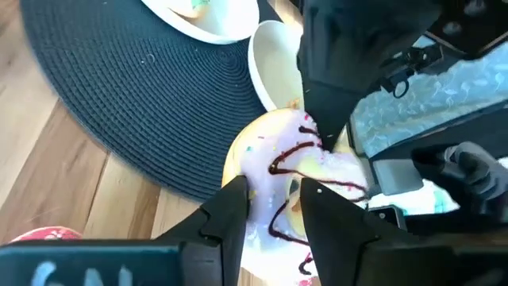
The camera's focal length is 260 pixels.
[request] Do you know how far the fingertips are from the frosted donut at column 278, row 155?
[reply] 16 millimetres
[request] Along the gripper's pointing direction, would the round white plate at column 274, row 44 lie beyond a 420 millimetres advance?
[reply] no
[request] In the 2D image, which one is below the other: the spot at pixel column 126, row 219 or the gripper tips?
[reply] the spot at pixel column 126, row 219
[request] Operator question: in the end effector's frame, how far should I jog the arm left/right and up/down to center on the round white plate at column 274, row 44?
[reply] 17 millimetres to the right, 66 millimetres up
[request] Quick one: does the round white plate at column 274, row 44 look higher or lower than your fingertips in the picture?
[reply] higher
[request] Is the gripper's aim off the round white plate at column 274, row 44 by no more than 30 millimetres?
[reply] no
